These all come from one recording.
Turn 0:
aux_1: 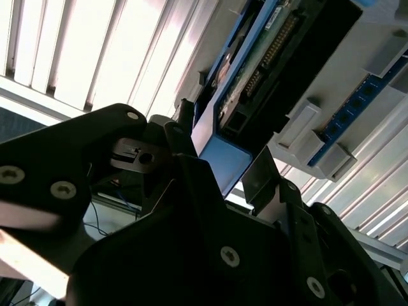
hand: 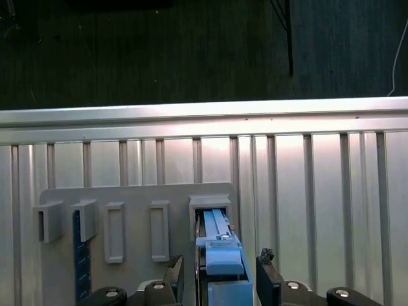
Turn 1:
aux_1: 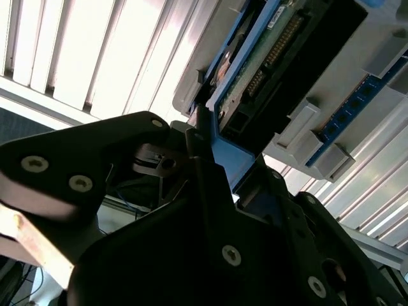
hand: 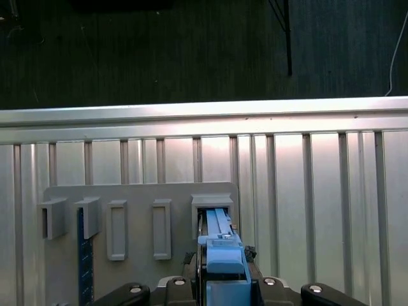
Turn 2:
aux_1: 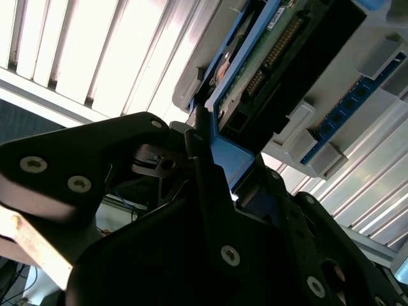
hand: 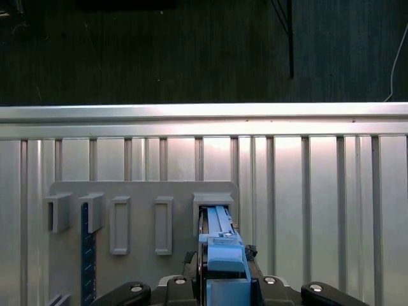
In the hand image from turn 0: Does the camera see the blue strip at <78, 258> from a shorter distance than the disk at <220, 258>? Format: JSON {"estimate": false}
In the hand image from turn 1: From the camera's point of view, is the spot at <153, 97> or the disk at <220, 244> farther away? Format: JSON {"estimate": "spot at <153, 97>"}
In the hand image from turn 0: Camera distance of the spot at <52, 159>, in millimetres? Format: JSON {"estimate_mm": 276}
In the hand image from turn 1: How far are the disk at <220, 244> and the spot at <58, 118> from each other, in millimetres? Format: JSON {"estimate_mm": 237}
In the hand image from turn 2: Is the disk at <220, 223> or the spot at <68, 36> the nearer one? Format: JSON {"estimate": "disk at <220, 223>"}
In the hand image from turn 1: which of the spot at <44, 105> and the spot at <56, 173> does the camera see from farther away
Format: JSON {"estimate": "spot at <44, 105>"}
